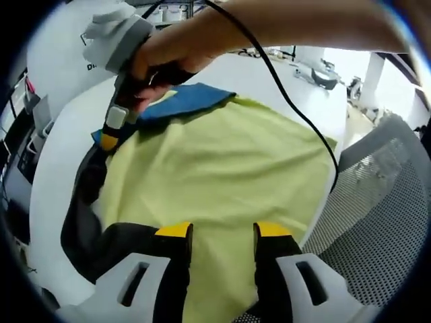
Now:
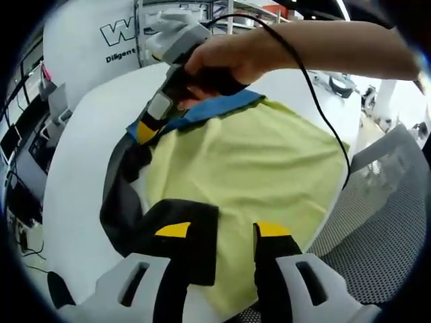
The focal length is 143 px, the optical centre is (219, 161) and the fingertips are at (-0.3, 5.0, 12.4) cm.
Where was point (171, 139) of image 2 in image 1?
[127, 151]
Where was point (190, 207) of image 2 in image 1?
[140, 232]
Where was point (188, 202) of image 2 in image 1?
[140, 226]
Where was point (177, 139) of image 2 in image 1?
[133, 151]
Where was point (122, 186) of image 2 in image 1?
[80, 208]
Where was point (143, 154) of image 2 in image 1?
[100, 171]
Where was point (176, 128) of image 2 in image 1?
[133, 137]
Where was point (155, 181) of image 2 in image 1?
[109, 200]
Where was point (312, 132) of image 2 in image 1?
[291, 129]
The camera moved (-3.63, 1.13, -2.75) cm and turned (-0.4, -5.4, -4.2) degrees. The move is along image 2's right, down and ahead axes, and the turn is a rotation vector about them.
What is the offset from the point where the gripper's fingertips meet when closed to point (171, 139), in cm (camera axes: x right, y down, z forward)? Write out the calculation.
Same point in image 1: (127, 151)
Lens distortion: too large to triangulate
Depth ≈ 20.9 cm
Right of the camera ≈ -7.3 cm
Down from the camera ≈ -3.3 cm
From the fingertips = (right, down, depth) - fingertips = (-7.3, -3.3, 20.9) - (-0.3, 5.0, 12.4) = (-7.0, -8.3, 8.5) cm
Is that point where the fingertips would close? no
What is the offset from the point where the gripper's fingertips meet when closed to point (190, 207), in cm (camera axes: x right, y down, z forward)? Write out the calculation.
Same point in image 1: (140, 232)
Lens distortion: too large to triangulate
Depth ≈ 13.7 cm
Right of the camera ≈ -2.9 cm
Down from the camera ≈ 4.7 cm
From the fingertips = (right, down, depth) - fingertips = (-2.9, 4.7, 13.7) - (-0.3, 5.0, 12.4) = (-2.6, -0.3, 1.3) cm
Is that point where the fingertips would close? maybe
